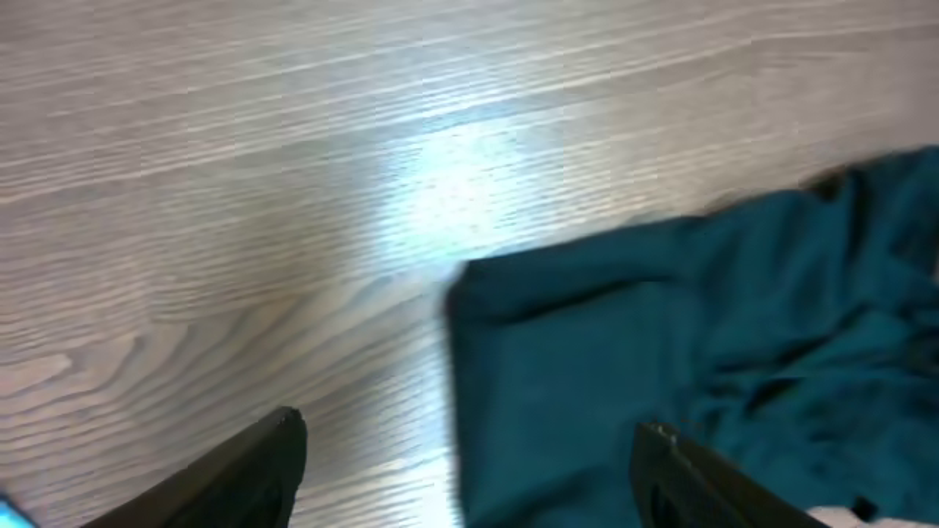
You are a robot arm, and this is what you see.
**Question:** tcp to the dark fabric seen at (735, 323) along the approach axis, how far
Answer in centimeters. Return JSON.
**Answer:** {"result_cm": 21.4}

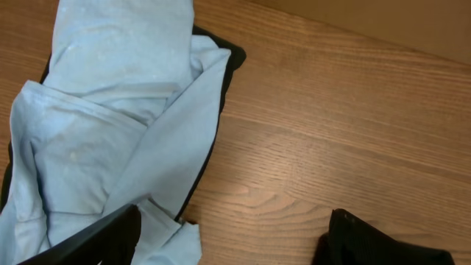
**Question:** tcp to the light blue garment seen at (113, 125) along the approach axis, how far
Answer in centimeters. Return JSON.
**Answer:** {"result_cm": 18.6}

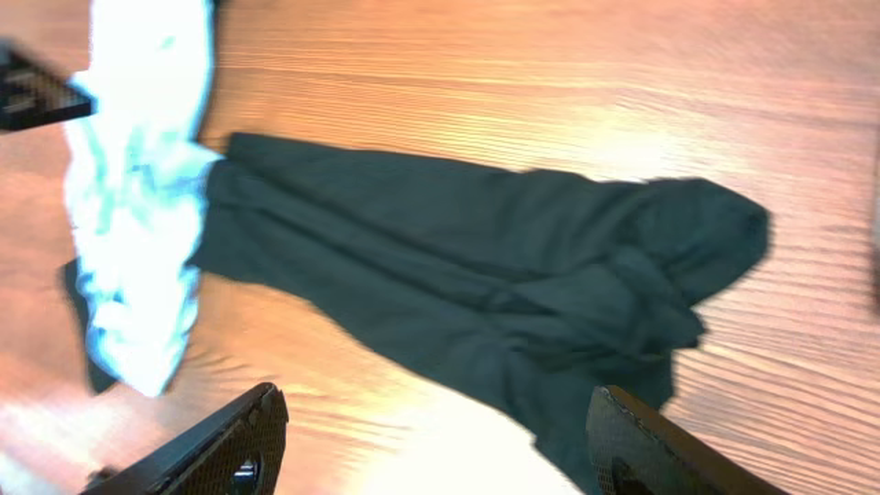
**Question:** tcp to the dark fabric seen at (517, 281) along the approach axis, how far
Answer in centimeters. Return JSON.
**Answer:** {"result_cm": 31.1}

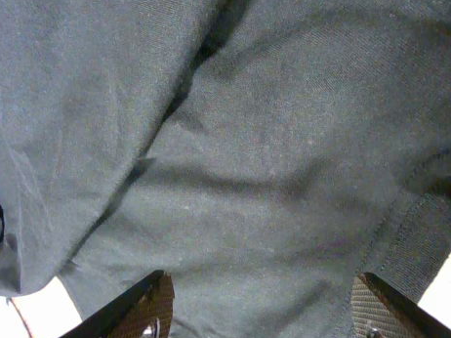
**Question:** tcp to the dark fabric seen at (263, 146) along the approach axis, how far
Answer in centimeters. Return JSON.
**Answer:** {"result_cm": 7.1}

